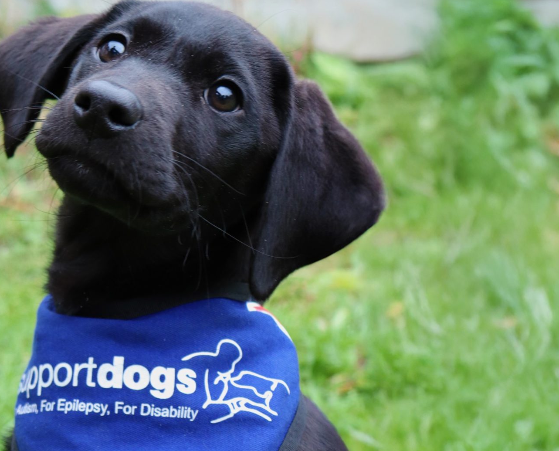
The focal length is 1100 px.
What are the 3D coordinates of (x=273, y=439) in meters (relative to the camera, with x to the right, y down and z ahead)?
(-0.01, 0.35, 1.80)

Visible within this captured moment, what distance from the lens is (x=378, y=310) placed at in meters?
4.01

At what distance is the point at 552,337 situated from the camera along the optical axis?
3.94 m

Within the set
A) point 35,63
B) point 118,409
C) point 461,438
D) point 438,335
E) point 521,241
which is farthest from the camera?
point 521,241

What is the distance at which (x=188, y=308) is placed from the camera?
1931mm

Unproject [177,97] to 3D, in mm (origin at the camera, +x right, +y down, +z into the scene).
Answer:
(-179, -224, 1954)

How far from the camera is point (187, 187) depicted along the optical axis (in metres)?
1.93

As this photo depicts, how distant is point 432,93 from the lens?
6.01m

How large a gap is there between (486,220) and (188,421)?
3.28 metres

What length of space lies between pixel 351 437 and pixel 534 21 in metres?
3.78

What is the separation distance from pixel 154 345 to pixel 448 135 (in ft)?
12.5

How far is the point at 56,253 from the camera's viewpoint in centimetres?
210

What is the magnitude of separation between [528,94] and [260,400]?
4.57 meters

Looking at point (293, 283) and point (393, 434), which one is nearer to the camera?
point (393, 434)

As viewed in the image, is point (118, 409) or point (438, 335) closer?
point (118, 409)

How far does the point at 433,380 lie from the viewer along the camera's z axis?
355 cm

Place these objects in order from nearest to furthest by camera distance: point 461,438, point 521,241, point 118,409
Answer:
point 118,409, point 461,438, point 521,241

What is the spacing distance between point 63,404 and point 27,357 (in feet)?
5.73

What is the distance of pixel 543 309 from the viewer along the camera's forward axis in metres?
4.07

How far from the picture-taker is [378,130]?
555 centimetres

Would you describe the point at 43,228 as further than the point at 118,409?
Yes

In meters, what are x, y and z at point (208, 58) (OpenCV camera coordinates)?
(-0.13, -0.30, 2.03)

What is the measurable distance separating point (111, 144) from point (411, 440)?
170cm
